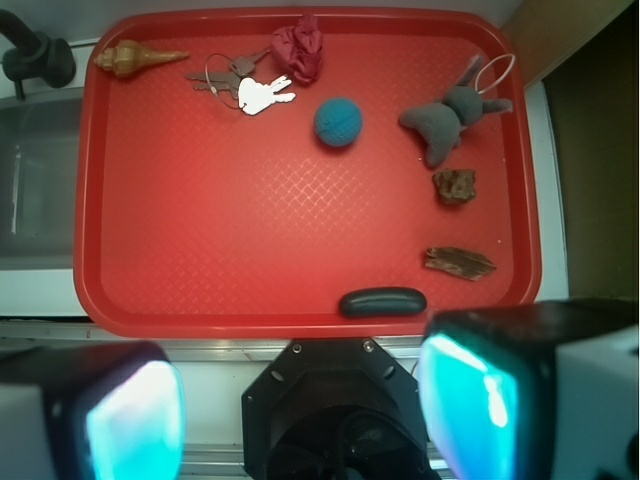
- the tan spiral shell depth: 11.5 in.
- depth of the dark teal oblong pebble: 10.6 in.
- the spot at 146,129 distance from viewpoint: 11.8 in.
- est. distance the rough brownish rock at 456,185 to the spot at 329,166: 4.3 in.
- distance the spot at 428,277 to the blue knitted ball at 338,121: 6.1 in.
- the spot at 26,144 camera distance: 11.8 in.
